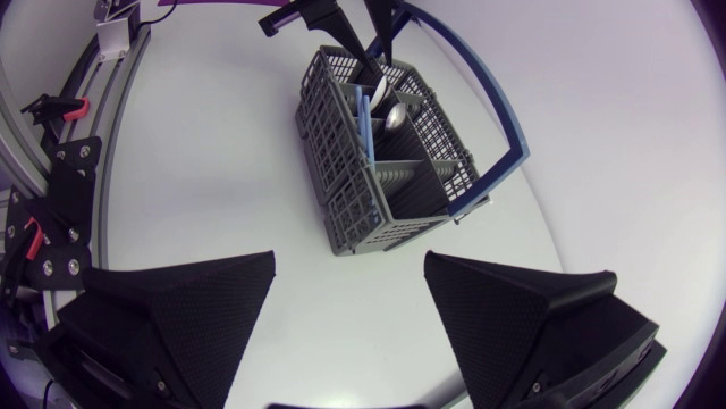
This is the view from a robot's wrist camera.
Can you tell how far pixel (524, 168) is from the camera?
25.0 inches
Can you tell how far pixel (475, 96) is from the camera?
28.4 inches
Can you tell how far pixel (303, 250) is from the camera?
10.6 inches
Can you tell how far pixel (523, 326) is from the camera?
1.7 inches
